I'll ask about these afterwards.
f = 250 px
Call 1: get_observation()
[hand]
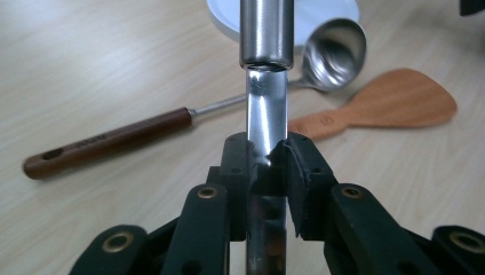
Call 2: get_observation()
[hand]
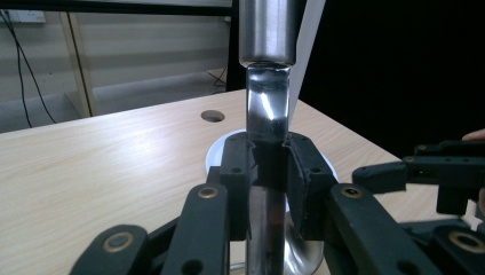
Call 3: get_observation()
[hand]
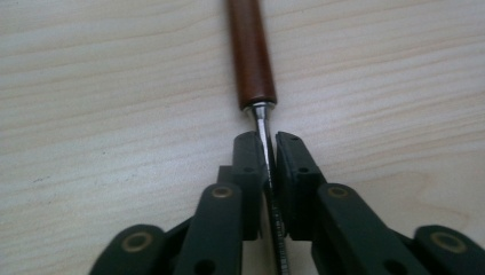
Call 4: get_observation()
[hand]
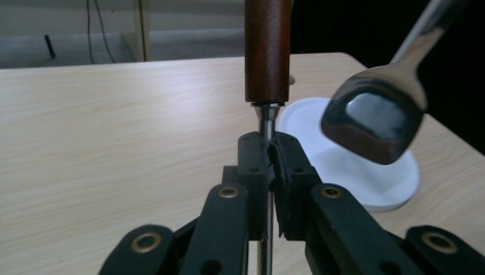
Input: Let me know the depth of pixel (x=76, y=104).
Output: About 32.6 centimeters.
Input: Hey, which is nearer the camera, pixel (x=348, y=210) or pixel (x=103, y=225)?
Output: Pixel (x=348, y=210).
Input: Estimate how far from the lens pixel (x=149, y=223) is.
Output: About 23.7 centimeters.
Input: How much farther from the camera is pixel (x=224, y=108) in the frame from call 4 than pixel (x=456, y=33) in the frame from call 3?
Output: 24.7 centimeters.
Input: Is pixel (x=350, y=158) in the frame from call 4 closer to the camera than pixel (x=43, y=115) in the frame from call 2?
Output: Yes.
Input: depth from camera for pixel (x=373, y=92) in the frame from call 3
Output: About 12.3 centimeters.
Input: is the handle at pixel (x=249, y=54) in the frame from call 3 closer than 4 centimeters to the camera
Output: No.
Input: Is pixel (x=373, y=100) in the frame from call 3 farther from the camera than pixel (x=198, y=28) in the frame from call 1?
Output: No.
